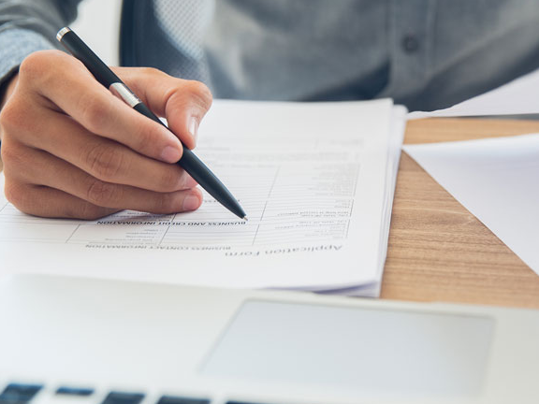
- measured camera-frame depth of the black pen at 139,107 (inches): 22.8
